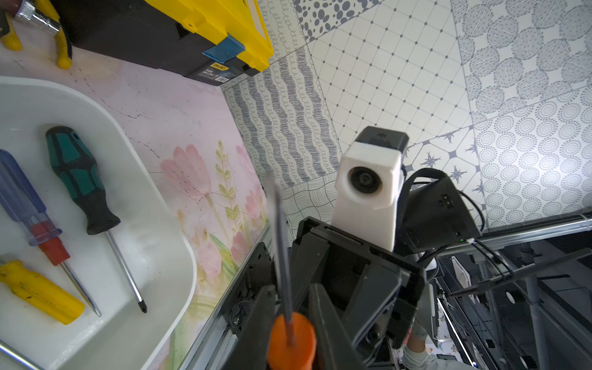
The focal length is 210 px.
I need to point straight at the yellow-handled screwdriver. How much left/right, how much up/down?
Left by 0.203 meters; down by 0.081 meters
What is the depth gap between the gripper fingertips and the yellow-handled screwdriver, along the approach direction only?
0.056 meters
